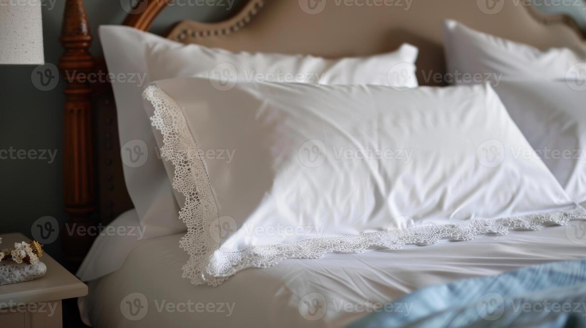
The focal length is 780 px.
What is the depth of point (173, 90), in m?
1.345
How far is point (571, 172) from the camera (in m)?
1.534
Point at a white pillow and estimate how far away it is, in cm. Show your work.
Location: (343, 169)
Edge pixels: (164, 155), (558, 183)
Size in pixels = √((558 - 164)² + (183 - 155)²) = 395 px
Physical size ≈ 66.0 cm
Depth = focal length · physical size / size in pixels = 780 · 66.0 / 395 = 130.3 cm
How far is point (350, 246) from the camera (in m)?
1.227
